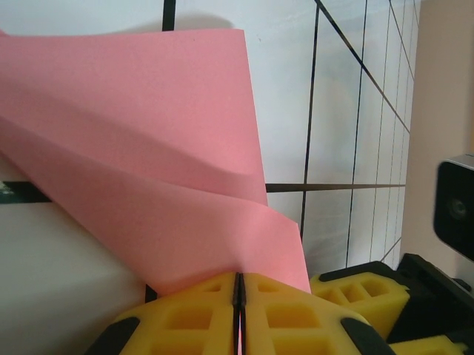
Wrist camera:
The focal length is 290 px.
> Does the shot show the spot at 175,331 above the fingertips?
no
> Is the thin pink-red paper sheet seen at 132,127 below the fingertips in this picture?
no
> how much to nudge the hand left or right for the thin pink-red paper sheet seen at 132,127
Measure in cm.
2.6 cm to the left
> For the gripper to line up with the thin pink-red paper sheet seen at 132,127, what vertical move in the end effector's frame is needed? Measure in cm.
5.2 cm up
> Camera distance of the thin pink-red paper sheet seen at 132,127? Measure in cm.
7.0 cm
